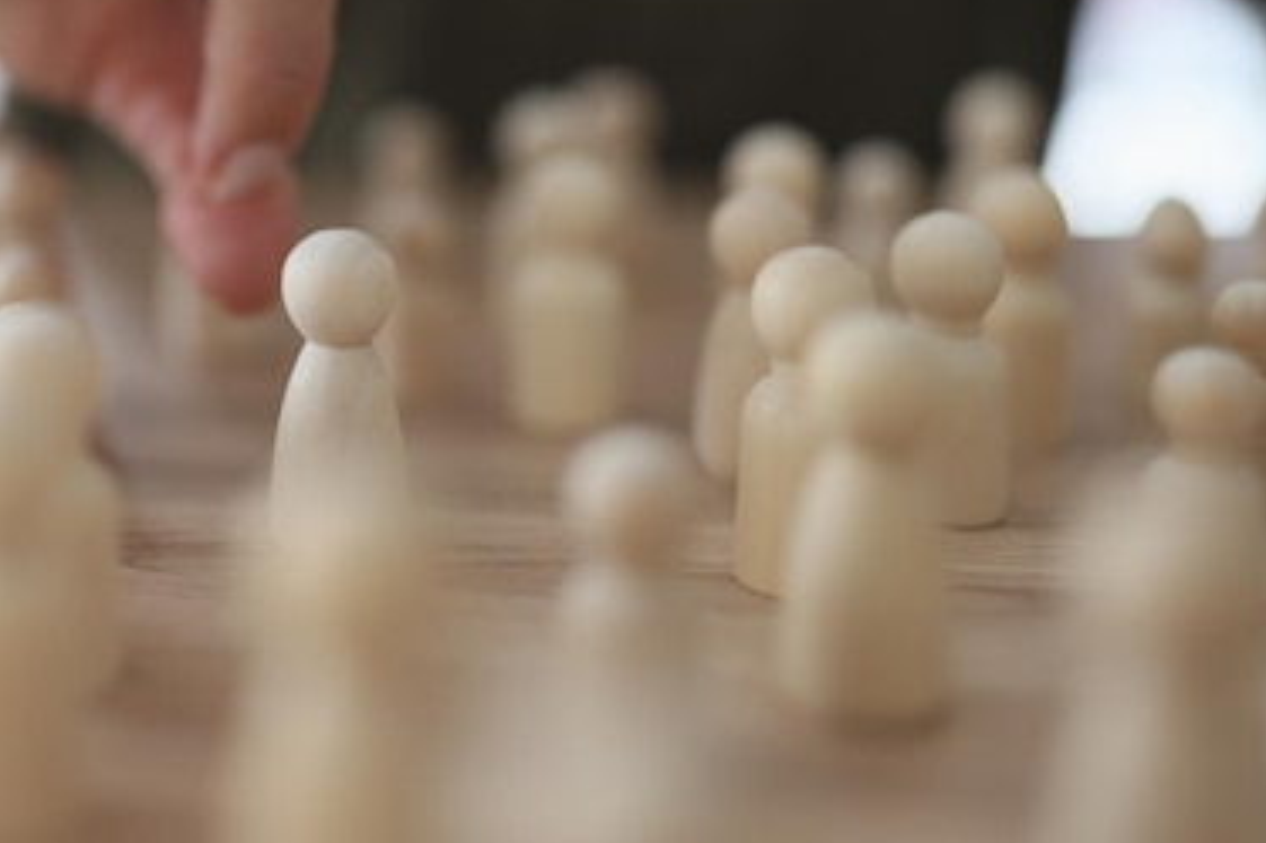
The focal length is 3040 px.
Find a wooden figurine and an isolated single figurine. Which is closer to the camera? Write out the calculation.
Wooden figurine: at (868, 536), depth: about 41.3 cm
Isolated single figurine: at (336, 374), depth: about 46.0 cm
Depths: 41.3 < 46.0
Closer: wooden figurine
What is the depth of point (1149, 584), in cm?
36.8
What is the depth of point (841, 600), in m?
0.412
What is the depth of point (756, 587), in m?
0.453
